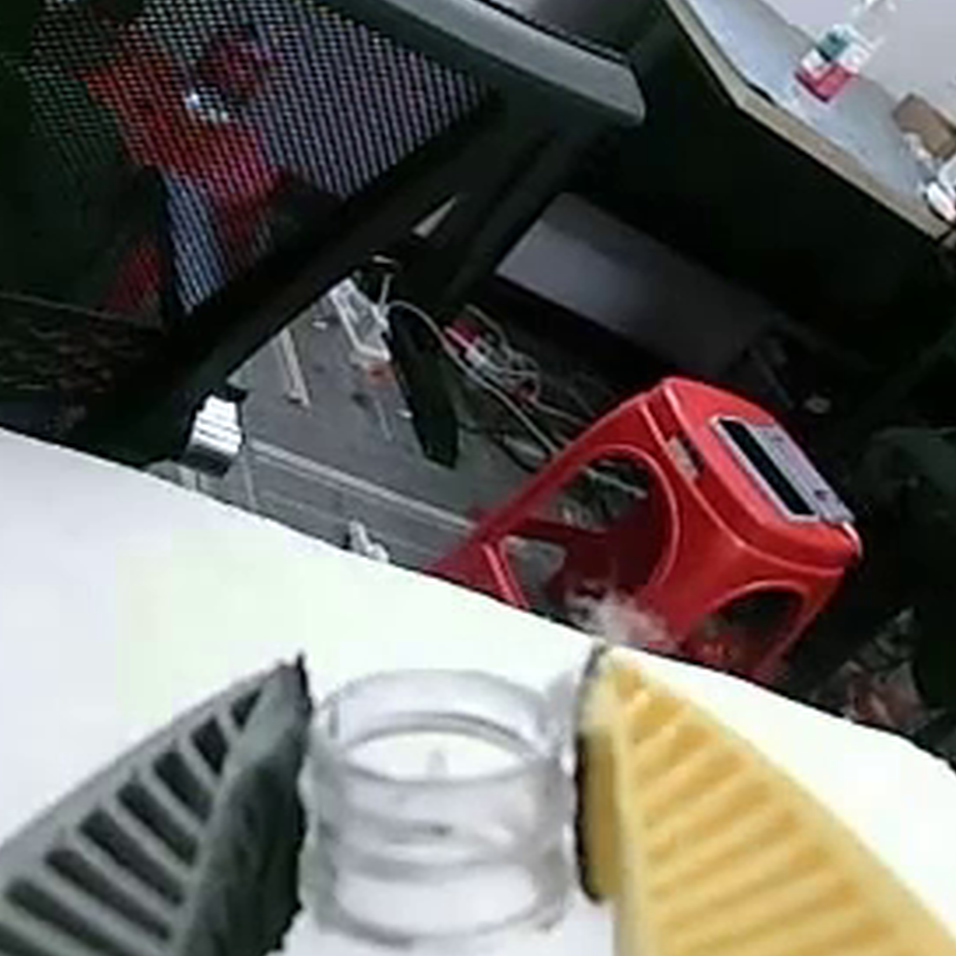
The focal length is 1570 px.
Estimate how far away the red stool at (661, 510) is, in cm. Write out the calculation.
True size: about 37.4 cm
Opposite edges: (537, 472), (845, 567)
Apparent size = sqrt((845 - 537)^2 + (567 - 472)^2) = 322 px
Distance = focal length * true size / apparent size = 1570 * 37.4 / 322 = 182.4 cm
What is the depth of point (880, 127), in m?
2.244
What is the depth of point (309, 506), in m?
1.951
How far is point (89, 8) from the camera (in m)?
0.623
